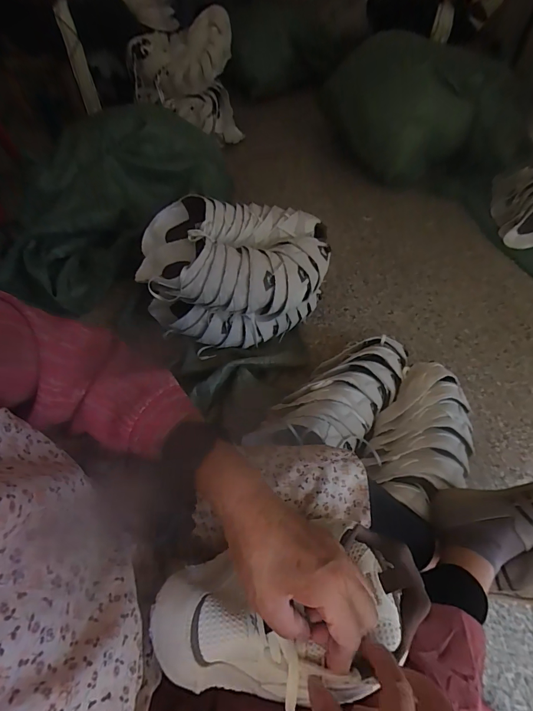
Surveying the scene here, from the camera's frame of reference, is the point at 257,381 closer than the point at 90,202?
Yes

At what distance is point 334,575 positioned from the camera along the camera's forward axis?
0.25m

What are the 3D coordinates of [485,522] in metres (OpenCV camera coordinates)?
(0.334, 0.255, 0.574)

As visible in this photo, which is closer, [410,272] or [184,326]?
[184,326]

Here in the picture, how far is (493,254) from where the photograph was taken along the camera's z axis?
4.154ft

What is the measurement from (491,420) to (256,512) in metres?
0.84

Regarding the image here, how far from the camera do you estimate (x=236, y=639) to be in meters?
0.29

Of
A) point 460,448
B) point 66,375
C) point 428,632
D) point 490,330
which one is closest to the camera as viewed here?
point 66,375

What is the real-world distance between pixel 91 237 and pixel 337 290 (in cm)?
80.3

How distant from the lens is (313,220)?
3.258ft

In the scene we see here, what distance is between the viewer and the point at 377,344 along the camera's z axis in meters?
0.90

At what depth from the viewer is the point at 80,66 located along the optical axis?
1805 millimetres

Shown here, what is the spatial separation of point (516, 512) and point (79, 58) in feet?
7.96

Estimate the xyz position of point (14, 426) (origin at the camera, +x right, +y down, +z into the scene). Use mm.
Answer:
(-184, 52, 275)

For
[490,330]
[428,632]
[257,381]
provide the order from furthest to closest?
[490,330] > [257,381] > [428,632]

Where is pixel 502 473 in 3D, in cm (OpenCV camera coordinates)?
(51.8, 25.8, 82.6)

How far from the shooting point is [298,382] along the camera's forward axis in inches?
38.11

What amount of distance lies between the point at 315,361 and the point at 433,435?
0.36 meters

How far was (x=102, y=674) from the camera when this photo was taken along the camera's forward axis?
0.753 ft

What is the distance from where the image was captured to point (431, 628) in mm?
386

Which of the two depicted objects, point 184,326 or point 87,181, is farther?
point 87,181

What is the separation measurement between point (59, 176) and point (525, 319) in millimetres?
1650

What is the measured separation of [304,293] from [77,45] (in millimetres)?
1890
